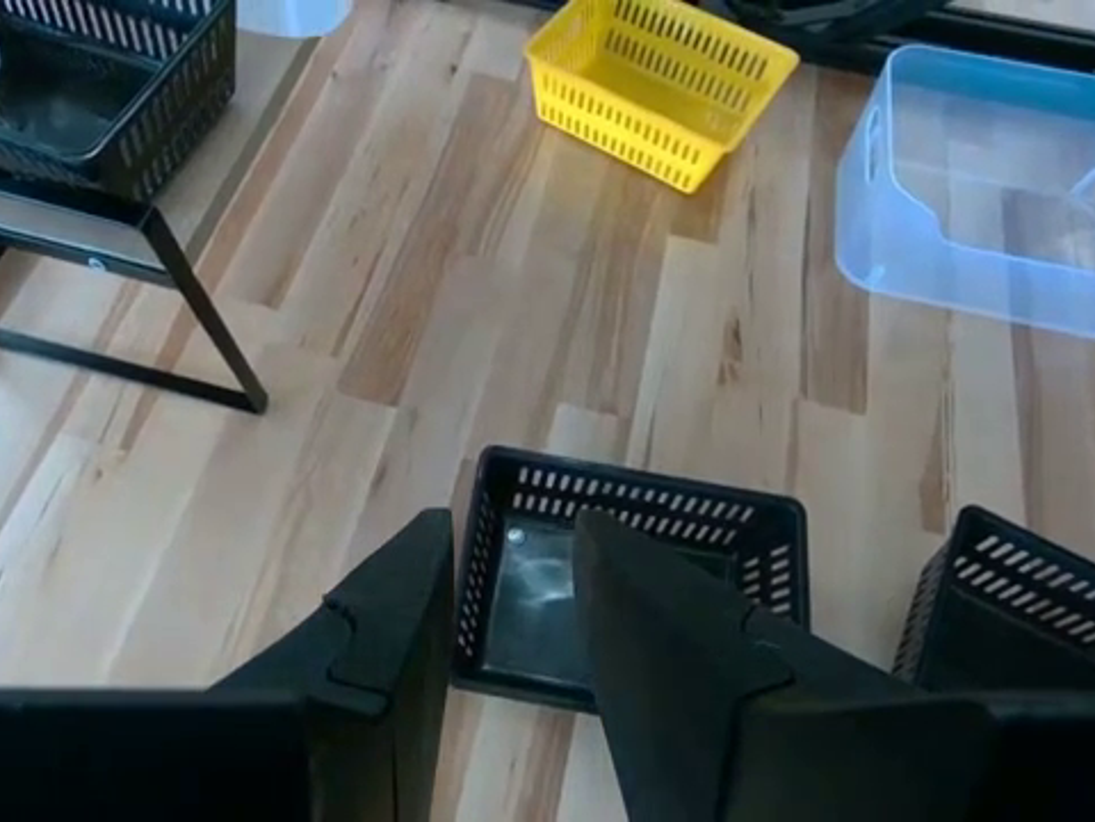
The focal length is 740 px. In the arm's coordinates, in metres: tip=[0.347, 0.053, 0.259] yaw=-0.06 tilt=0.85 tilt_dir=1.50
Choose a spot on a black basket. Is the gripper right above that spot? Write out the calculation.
Black basket: pixel (60, 90)
Where the gripper would land: (471, 737)
Offset right in the image ≈ -0.189 m
Offset up in the image ≈ 0.252 m
Image right, in the arm's axes = (cos(yaw), sin(yaw)) = (cos(-0.06), sin(-0.06)) = (0.998, -0.060)
Image up, in the arm's axes = (-sin(yaw), cos(yaw)) = (0.060, 0.998)
Move = offset right × image right + offset up × image up = -0.189 × (0.998, -0.060) + 0.252 × (0.060, 0.998) = (-0.174, 0.263) m
Goal = tip + move = (0.347, 0.053) + (-0.174, 0.263) = (0.173, 0.316) m
Distance to move = √((-0.174)² + 0.263²) = 0.315 m
Lined up (within 0.02 m)? 0.315 ≥ 0.02, so no
